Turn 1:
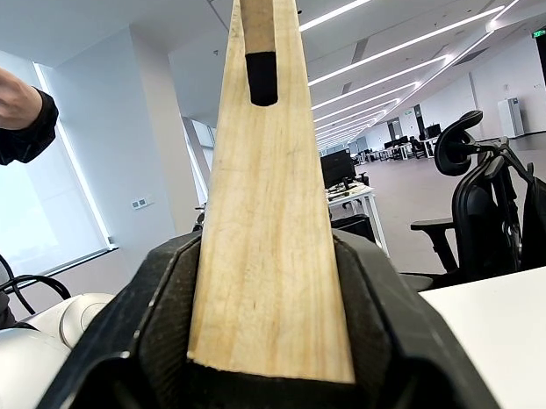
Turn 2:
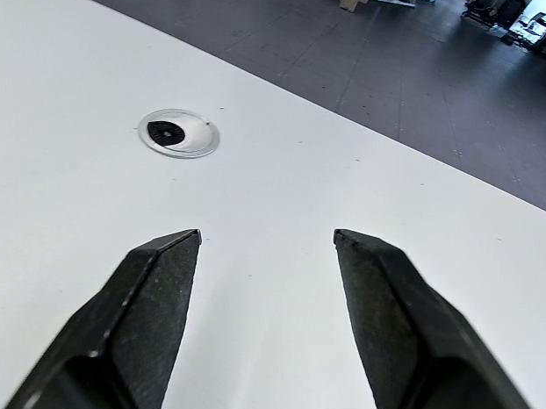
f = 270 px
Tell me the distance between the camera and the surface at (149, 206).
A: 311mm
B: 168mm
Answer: B: 168mm
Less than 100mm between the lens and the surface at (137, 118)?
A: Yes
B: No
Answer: B: No
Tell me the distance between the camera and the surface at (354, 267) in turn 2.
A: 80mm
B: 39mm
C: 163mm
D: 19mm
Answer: A: 80mm
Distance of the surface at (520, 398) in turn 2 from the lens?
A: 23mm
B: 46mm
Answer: B: 46mm
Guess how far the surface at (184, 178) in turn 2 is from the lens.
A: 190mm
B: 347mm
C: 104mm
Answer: A: 190mm
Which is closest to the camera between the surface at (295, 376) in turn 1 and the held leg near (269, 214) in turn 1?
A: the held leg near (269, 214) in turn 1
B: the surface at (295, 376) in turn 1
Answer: B: the surface at (295, 376) in turn 1
